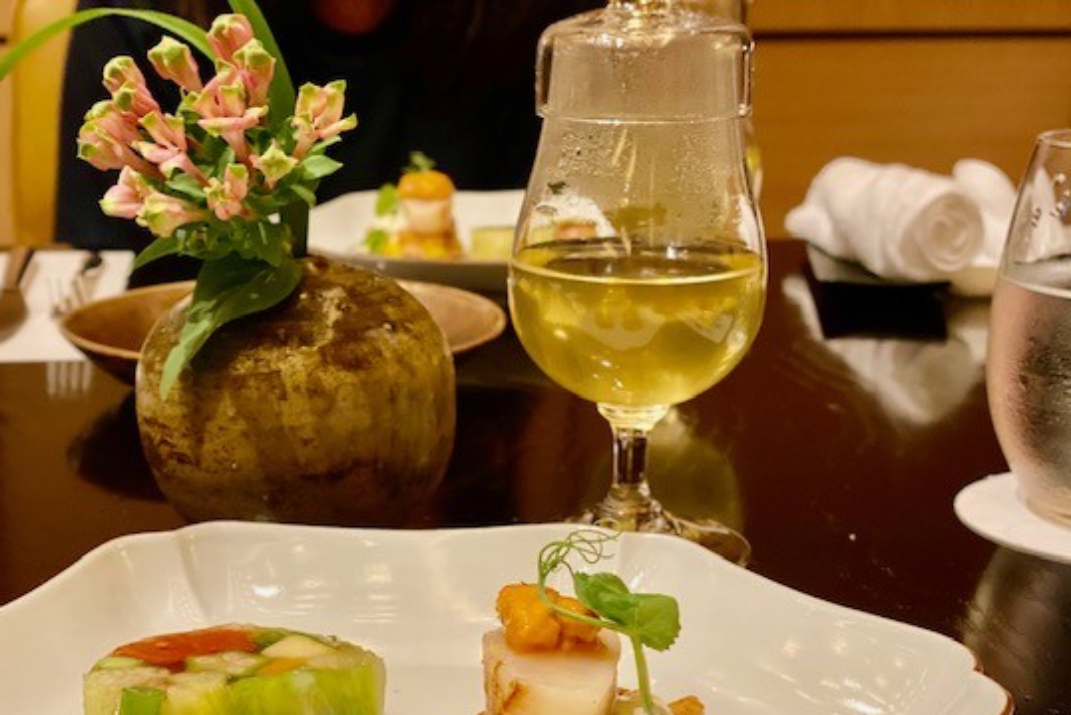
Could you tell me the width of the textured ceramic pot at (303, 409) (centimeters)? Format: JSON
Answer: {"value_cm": 9.9}
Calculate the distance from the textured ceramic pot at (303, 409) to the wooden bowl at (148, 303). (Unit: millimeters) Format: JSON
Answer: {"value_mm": 192}
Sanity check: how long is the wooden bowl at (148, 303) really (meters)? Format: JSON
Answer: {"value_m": 0.166}
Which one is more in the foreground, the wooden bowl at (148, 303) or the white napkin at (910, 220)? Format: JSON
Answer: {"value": "wooden bowl"}
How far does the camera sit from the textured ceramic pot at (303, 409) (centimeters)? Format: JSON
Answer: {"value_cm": 71.9}
